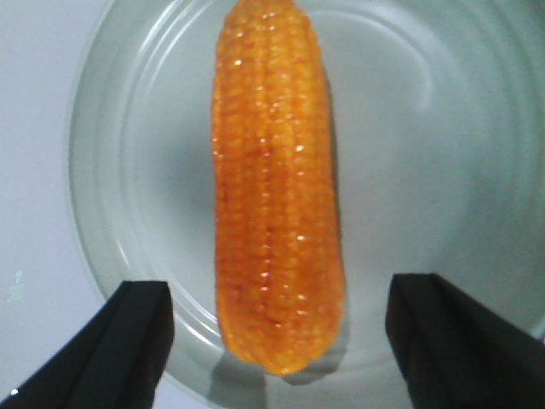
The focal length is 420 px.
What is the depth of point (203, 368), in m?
0.175
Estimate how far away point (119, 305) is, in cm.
9.9
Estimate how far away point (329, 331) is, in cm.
14.0
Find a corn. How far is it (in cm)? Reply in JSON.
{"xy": [278, 268], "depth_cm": 13.5}
